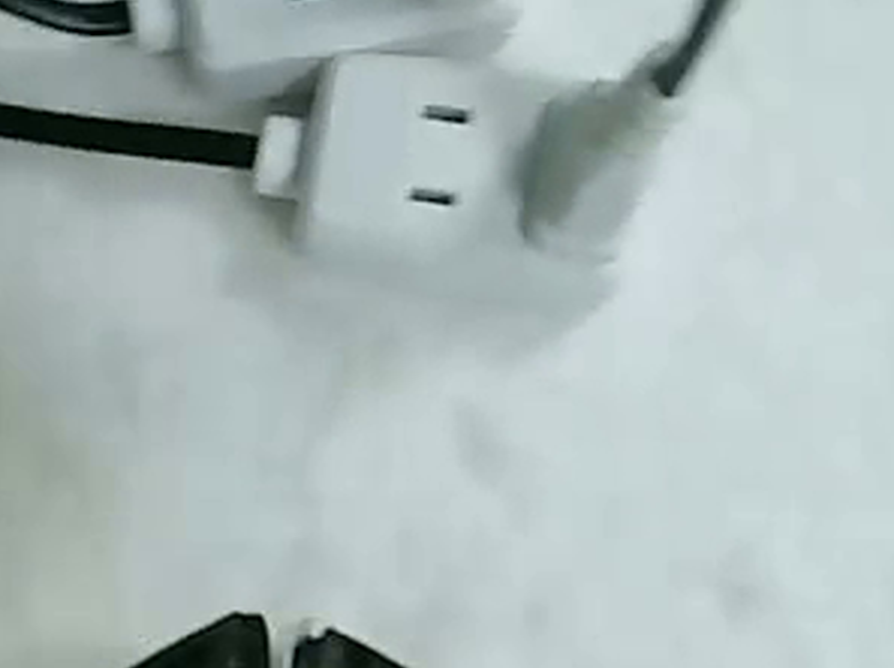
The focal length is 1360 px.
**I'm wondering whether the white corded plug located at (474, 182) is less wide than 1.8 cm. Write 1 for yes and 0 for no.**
0

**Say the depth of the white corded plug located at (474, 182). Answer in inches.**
7.5 in

